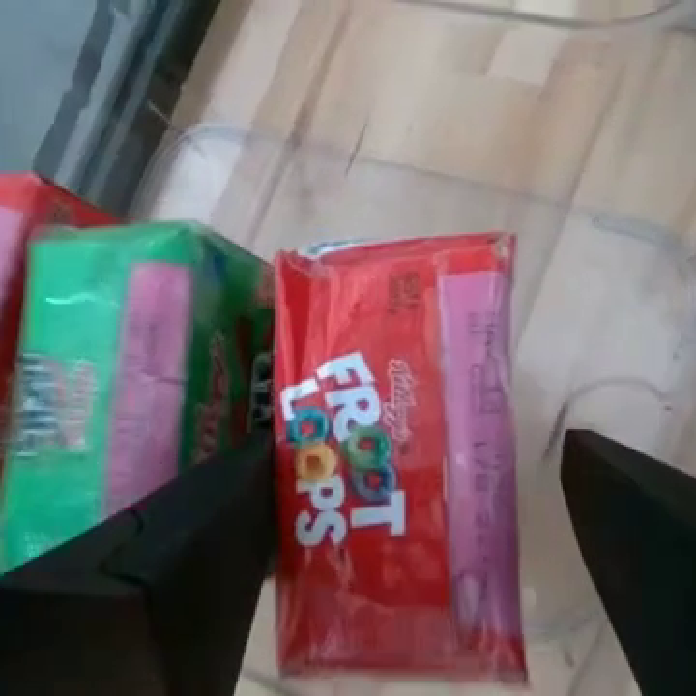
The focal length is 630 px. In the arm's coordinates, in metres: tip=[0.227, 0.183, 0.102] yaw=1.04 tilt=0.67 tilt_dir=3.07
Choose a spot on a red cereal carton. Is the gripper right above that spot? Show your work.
Red cereal carton: at (391, 356)
Going straight down, the gripper lands at: (426, 462)
Gap right in the image ≈ -0.001 m
Gap up in the image ≈ 0.015 m
Image right, in the arm's axes = (cos(yaw), sin(yaw)) = (cos(1.04), sin(1.04)) = (0.506, 0.862)
Image up, in the arm's axes = (-sin(yaw), cos(yaw)) = (-0.862, 0.506)
Move = gap right × image right + gap up × image up = -0.001 × (0.506, 0.862) + 0.015 × (-0.862, 0.506) = (-0.013, 0.007) m
Goal = tip + move = (0.227, 0.183) + (-0.013, 0.007) = (0.214, 0.190) m
Length of the move = √((-0.013)² + 0.007²) = 0.015 m
Lined up (within 0.02 m)? 0.015 < 0.02, so yes
